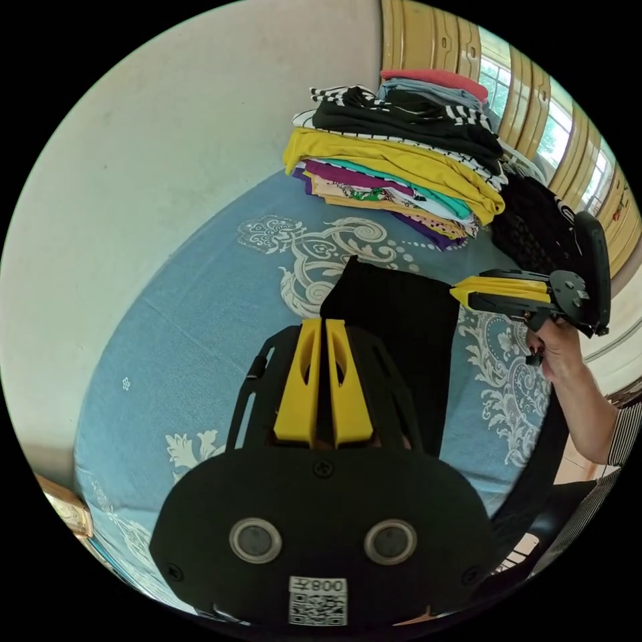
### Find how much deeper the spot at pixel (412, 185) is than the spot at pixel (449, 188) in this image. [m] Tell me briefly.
The spot at pixel (412, 185) is farther by 0.041 meters.

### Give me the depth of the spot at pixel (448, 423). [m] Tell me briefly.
It's roughly 0.208 meters from the lens.

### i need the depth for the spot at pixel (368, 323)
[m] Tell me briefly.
About 0.282 meters from the camera.

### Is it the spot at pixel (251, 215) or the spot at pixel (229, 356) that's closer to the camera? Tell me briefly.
The spot at pixel (229, 356) is nearer.

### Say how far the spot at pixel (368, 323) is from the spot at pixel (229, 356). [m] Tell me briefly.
Just about 0.215 meters.

